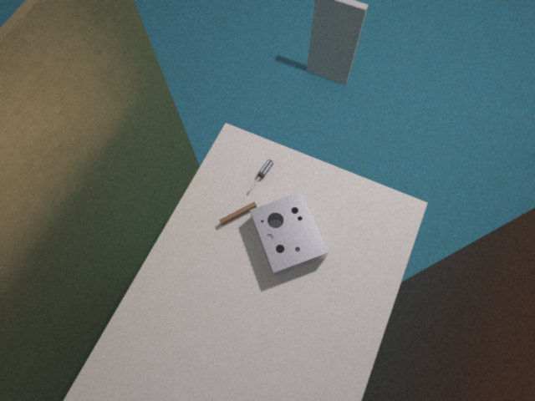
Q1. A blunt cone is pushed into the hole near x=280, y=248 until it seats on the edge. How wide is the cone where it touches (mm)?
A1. 22 millimeters

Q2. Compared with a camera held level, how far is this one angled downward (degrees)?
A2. 68 degrees

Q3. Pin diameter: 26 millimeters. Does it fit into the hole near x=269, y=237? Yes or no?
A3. no

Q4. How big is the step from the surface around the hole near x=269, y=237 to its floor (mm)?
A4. 6 millimeters

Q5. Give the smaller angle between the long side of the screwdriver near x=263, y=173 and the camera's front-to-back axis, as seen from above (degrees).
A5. 36 degrees

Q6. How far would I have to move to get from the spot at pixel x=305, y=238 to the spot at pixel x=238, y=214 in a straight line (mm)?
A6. 196 millimeters

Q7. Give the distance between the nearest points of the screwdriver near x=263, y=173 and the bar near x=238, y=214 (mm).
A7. 36 millimeters

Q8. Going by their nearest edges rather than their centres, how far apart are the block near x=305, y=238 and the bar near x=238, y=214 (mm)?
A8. 16 millimeters

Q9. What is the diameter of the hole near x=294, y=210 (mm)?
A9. 19 millimeters

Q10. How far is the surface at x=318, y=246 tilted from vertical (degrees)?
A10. 90 degrees

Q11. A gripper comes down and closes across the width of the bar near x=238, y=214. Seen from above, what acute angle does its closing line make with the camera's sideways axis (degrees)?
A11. 63 degrees

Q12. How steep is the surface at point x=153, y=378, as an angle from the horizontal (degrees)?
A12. 0 degrees

